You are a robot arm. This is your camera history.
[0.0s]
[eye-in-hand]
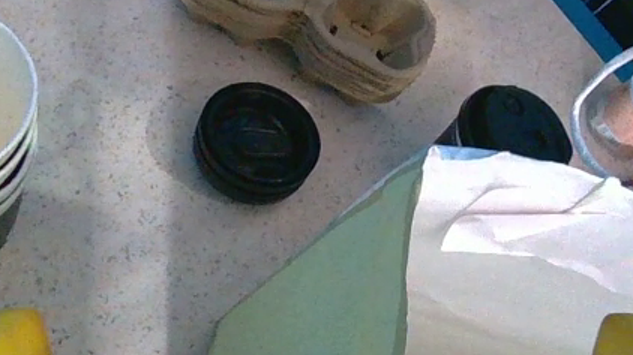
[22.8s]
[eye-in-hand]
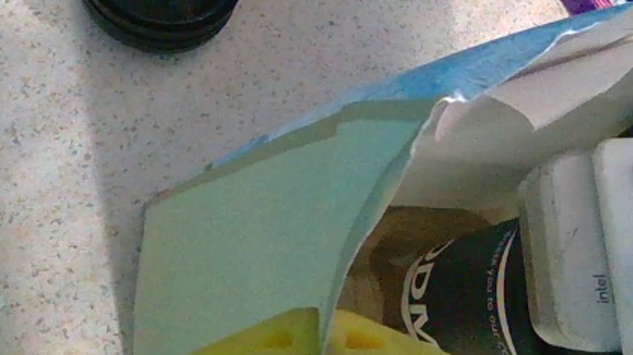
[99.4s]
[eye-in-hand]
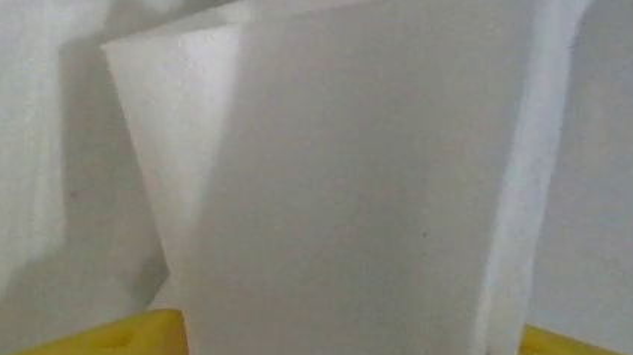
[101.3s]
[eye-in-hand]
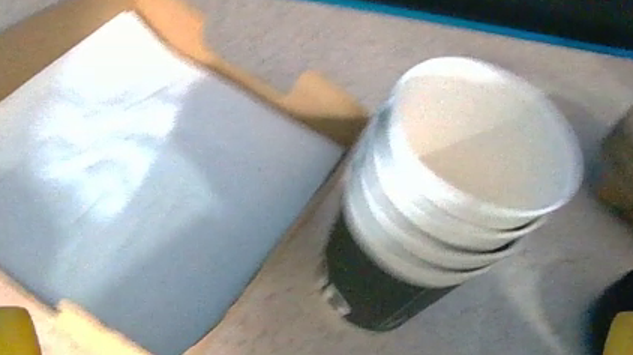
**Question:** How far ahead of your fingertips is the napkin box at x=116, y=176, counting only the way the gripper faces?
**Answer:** 9.5 inches

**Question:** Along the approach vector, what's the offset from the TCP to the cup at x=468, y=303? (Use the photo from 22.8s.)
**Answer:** 4.3 inches

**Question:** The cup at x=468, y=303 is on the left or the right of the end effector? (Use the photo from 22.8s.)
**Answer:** right

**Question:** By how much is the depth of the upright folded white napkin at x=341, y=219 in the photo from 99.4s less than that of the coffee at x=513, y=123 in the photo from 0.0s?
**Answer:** 12.3 inches

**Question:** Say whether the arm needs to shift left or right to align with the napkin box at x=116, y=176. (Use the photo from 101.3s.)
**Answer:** left

